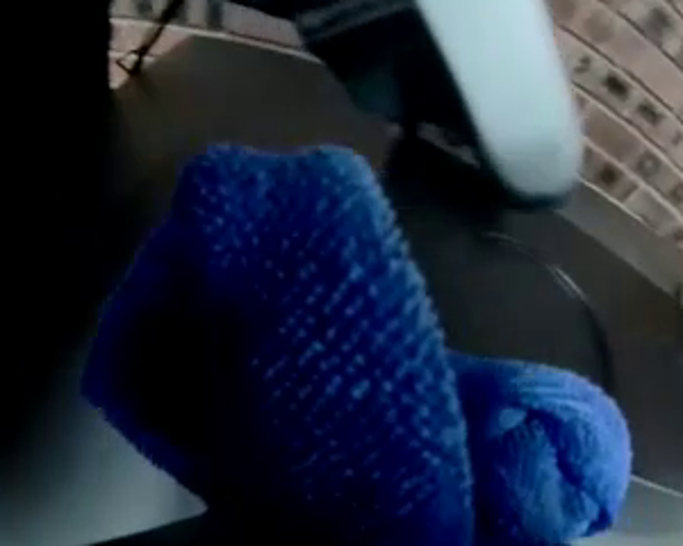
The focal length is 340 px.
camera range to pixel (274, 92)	31.0 cm.
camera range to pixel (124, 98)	25.1 cm.
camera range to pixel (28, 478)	9.2 cm.
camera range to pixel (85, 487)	9.9 cm.
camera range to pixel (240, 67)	32.8 cm.
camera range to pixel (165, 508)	10.5 cm.
